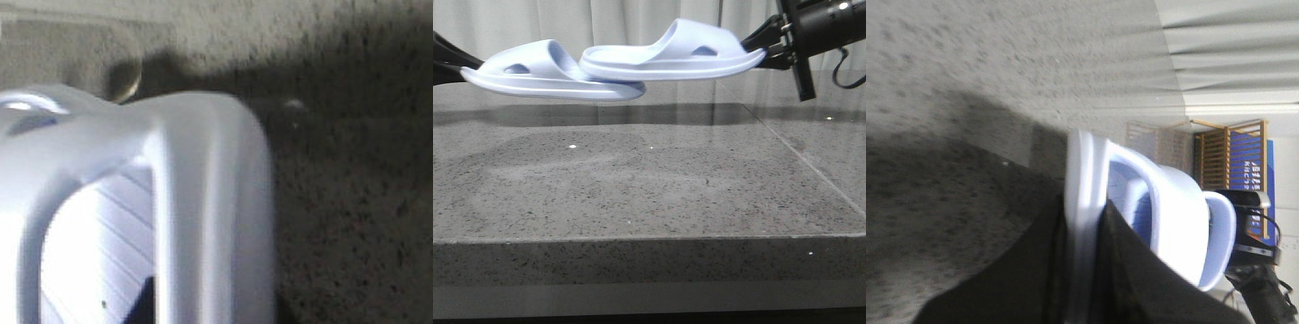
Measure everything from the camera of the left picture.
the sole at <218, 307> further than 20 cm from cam No.
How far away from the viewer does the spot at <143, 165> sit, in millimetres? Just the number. 104
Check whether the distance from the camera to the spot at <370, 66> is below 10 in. Yes.
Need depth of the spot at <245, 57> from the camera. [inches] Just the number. 10.3
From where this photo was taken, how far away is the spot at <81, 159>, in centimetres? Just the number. 11.7
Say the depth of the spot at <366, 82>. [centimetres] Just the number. 19.4
